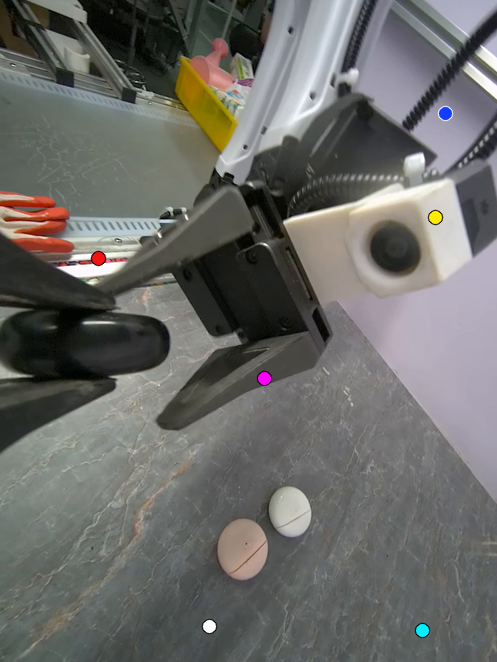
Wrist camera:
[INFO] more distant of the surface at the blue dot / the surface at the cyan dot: the surface at the blue dot
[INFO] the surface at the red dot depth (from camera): 413 mm
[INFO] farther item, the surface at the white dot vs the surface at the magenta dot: the surface at the white dot
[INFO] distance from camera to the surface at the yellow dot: 90 mm
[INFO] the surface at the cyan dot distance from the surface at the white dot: 261 mm
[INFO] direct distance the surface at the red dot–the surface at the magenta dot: 366 mm
